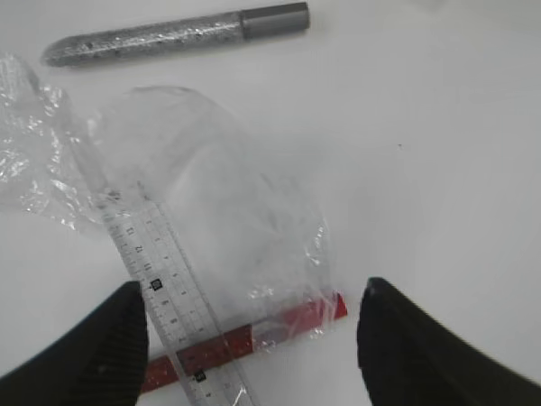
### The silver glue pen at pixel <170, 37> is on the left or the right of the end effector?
I'd say left.

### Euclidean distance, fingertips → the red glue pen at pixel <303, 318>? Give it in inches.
About 4.8 in from the red glue pen at pixel <303, 318>.

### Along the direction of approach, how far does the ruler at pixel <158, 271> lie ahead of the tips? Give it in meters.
About 0.095 m.

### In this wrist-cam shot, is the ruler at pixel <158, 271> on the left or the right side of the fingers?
The ruler at pixel <158, 271>? left.

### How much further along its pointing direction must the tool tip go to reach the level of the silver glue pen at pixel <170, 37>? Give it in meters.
Around 0.129 m forward.

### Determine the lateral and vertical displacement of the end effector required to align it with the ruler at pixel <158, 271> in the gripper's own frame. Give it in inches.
To center the ruler at pixel <158, 271> on the tool axis, the gripper moves 1.8 in left and 2.2 in down.

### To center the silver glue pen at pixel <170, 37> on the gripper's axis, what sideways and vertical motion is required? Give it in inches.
The alignment correction needed for the silver glue pen at pixel <170, 37> in the gripper frame is 1.4 in left and 2.2 in up.

